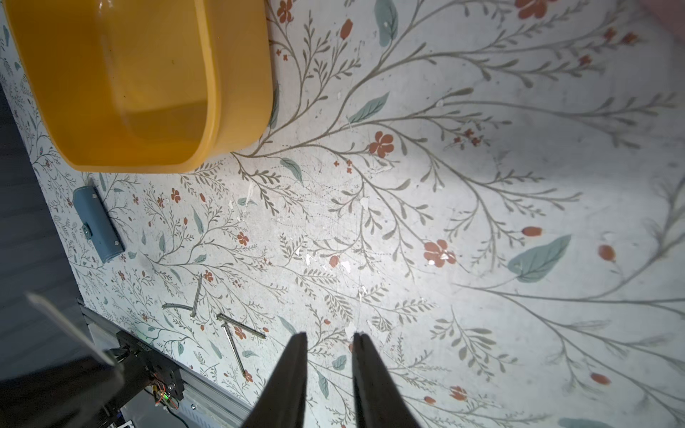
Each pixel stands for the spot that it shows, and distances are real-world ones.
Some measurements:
> how far point (x=351, y=242) from point (x=605, y=159)
Tell me briefly.
About 14.4 cm.
> Of point (x=143, y=334) and point (x=605, y=159), which lies nearer to the camera? Tell me briefly.
It looks like point (x=605, y=159) is nearer.
> Looking at this photo, what's the depth of point (x=573, y=28)? Tell me briefly.
Point (x=573, y=28) sits about 10.6 cm away.
> What is the range offset of point (x=351, y=242) behind point (x=509, y=266)? Tell me briefly.
4.5 cm farther.
> For this image, is point (x=58, y=397) less than 5.3 cm away from the camera?
No.
